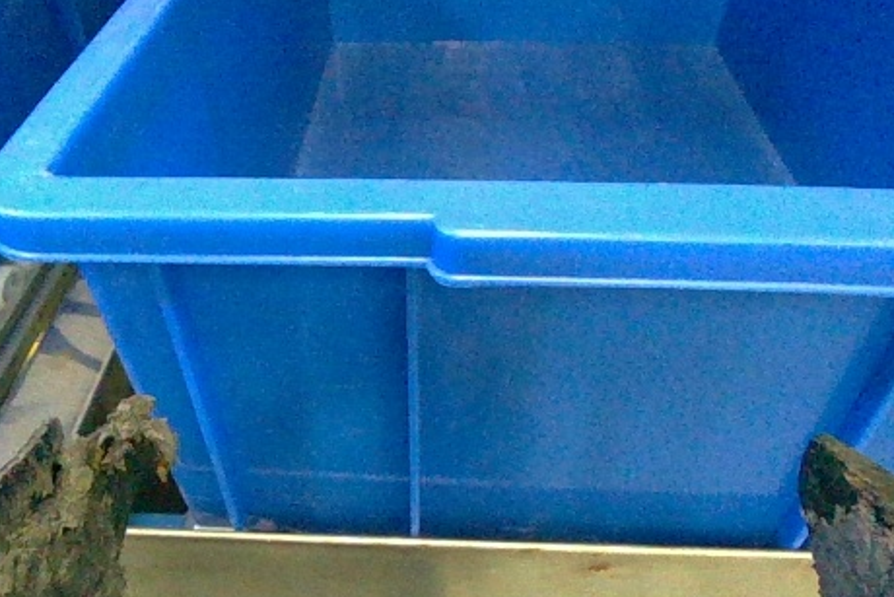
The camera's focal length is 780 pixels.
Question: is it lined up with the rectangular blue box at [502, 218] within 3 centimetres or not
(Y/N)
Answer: Y

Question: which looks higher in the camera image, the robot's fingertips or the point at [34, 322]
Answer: The point at [34, 322].

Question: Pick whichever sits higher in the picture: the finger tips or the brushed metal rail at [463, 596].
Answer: The finger tips.

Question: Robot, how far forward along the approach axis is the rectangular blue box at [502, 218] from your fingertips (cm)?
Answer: Roughly 8.0 centimetres.

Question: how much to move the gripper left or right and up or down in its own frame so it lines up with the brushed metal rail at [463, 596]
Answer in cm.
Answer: 1.3 centimetres to the right / 16.8 centimetres down.

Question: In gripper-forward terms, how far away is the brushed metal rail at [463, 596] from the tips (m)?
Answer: Approx. 0.106 metres.

